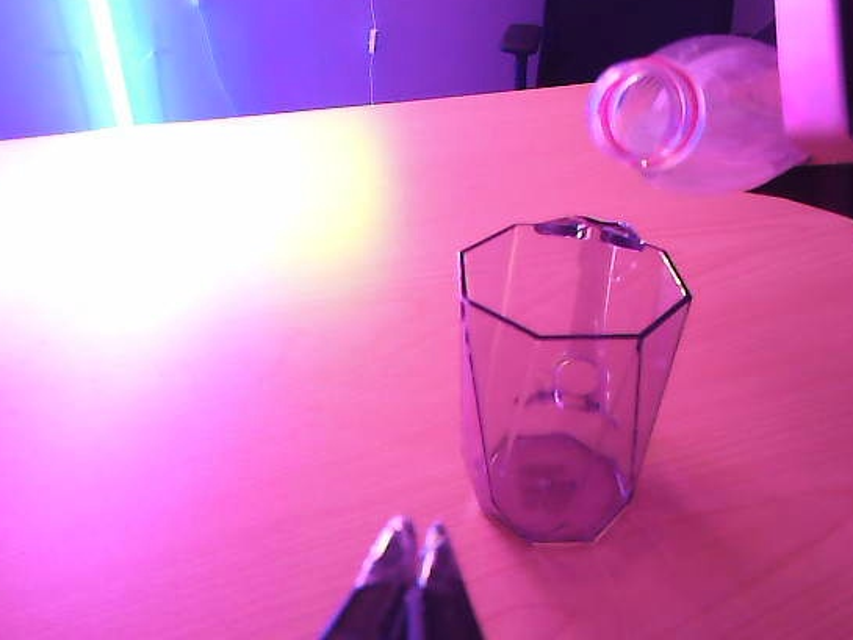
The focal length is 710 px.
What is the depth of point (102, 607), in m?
0.246
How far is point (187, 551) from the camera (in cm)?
26.6
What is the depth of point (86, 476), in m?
0.296
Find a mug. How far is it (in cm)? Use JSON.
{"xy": [572, 374], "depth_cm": 22.2}
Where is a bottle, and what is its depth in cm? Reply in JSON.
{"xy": [698, 118], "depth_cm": 21.8}
